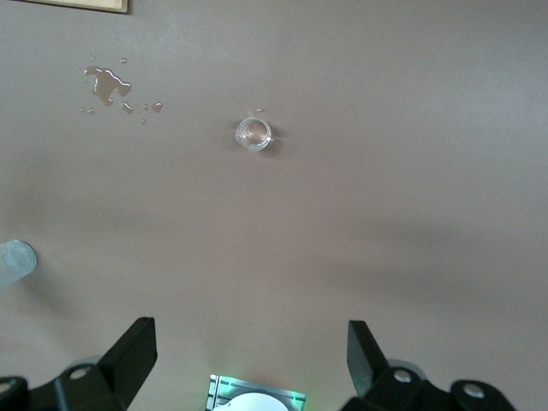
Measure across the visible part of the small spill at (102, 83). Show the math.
Physical size ≈ 4.8 cm
Edge pixels: (93, 93), (113, 73)
Apparent size = √((113 - 93)² + (93 - 73)²) = 28 px
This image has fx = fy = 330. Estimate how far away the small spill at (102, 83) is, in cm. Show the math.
Depth = focal length × physical size / apparent size = 330 × 4.8 / 28 = 56.6 cm
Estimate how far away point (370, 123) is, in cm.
52.0
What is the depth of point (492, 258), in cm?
56.1
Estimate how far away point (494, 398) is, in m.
0.093
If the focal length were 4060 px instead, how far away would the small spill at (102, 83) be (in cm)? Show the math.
Depth = focal length × physical size / apparent size = 4060 × 4.8 / 28 = 696.0 cm
